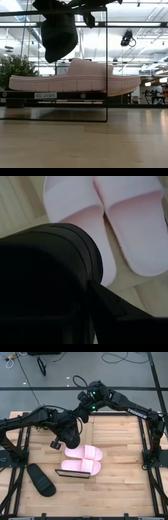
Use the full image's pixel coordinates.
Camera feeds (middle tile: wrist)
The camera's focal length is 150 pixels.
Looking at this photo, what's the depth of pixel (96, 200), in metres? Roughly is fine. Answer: Its depth is about 0.24 m.
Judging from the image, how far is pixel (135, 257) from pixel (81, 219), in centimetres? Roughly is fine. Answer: It's about 11 cm.
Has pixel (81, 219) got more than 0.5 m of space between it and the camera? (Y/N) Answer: N
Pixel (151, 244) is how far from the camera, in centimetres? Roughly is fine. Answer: That's 26 cm.
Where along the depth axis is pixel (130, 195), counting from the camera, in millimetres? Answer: About 240 mm from the camera.
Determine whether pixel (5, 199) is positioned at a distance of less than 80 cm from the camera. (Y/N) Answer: Y
